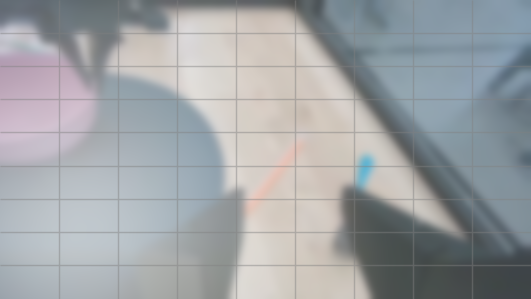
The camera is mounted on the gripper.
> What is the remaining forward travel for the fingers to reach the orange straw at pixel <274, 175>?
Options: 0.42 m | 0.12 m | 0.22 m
0.22 m
